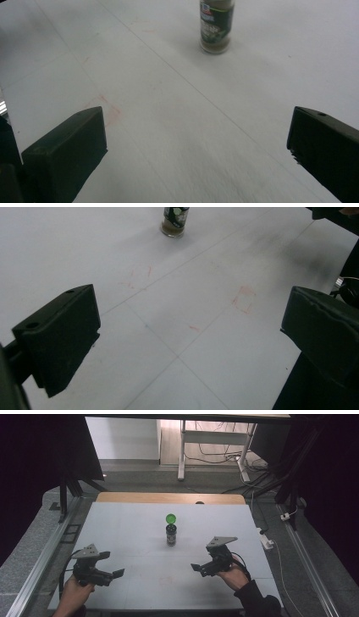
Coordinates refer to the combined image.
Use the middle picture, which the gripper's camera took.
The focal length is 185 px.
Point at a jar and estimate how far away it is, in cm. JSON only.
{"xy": [174, 221], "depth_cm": 28.4}
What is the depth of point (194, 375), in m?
0.19
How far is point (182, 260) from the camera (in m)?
0.28
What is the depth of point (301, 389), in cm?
21.0
